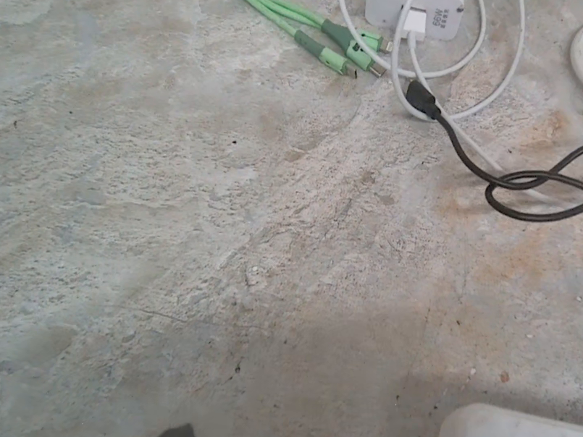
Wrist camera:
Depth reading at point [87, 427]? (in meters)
0.184 metres or so.

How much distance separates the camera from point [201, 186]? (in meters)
It's roughly 0.219 metres from the lens.

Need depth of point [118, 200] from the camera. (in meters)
Roughly 0.218 metres from the viewpoint.

